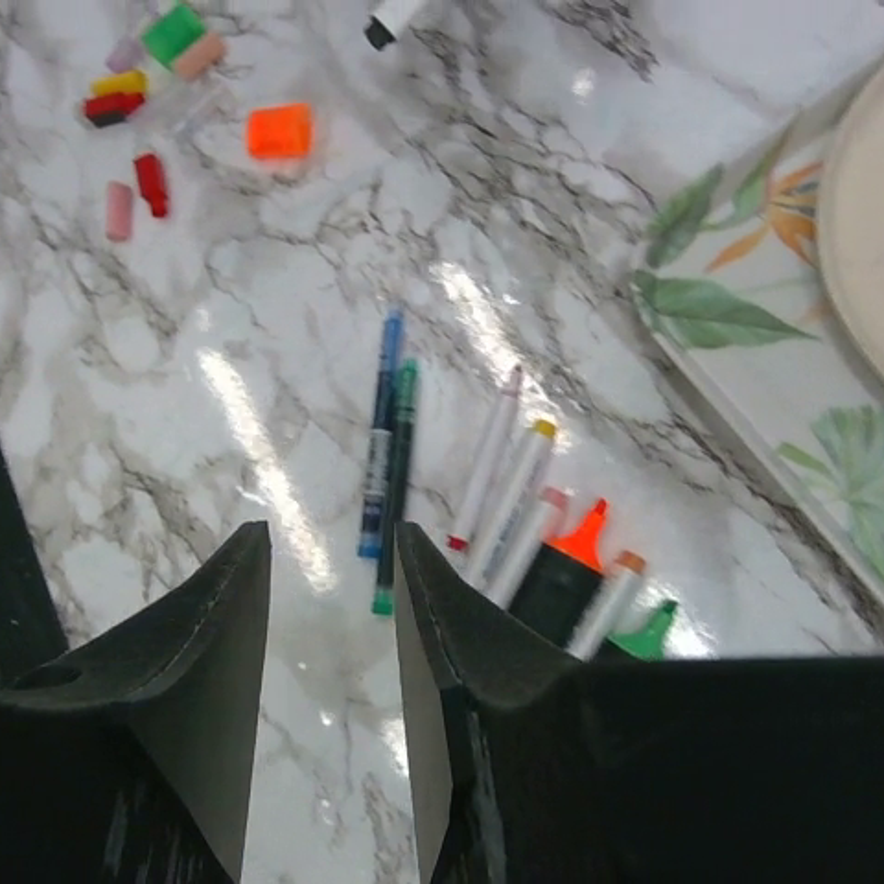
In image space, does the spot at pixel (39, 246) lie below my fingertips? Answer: No.
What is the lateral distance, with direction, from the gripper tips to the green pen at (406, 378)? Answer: 28 millimeters to the right, more or less.
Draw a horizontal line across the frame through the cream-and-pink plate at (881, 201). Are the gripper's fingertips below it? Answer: Yes.
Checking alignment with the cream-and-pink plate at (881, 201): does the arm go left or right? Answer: The answer is right.
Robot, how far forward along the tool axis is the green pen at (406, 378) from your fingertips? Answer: The green pen at (406, 378) is 155 millimeters ahead.
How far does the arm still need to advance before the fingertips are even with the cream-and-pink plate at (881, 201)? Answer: 177 millimeters ahead.
